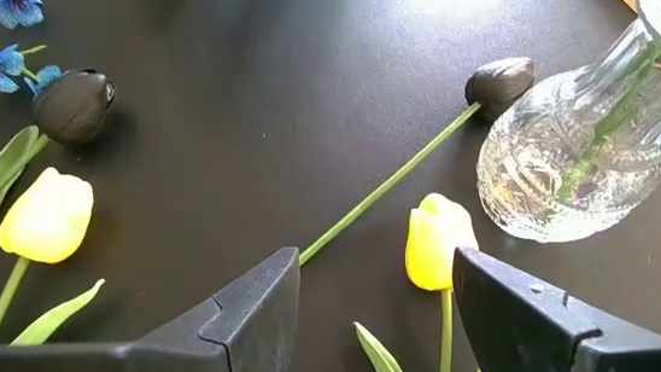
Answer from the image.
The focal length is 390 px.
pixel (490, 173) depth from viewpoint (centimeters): 19.8
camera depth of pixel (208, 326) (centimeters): 6.3
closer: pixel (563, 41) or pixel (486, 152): pixel (486, 152)
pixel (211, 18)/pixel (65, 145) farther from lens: pixel (211, 18)
